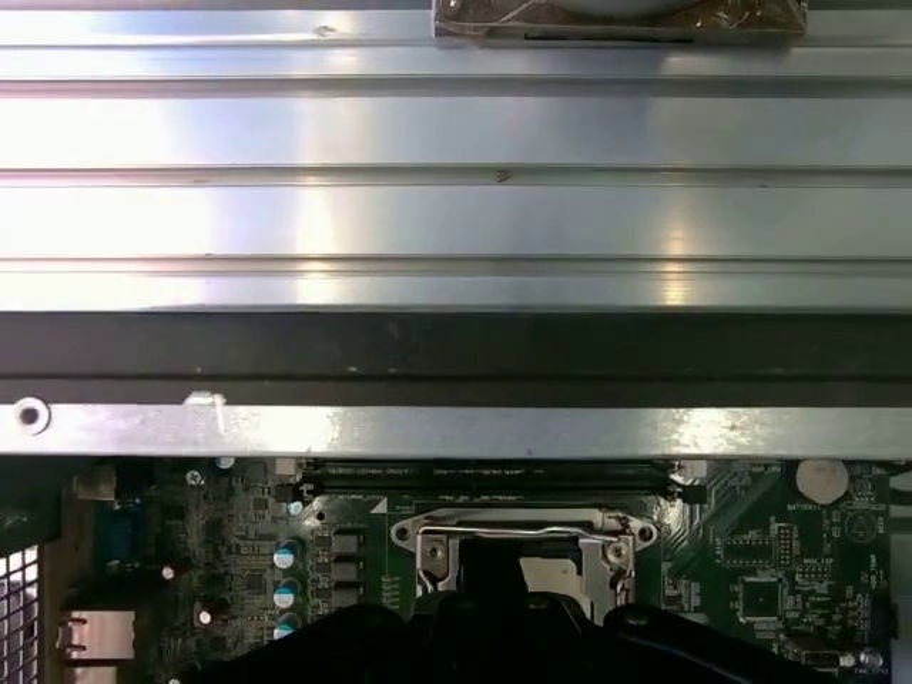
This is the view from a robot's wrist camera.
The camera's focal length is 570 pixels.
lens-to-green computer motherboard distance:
9 in
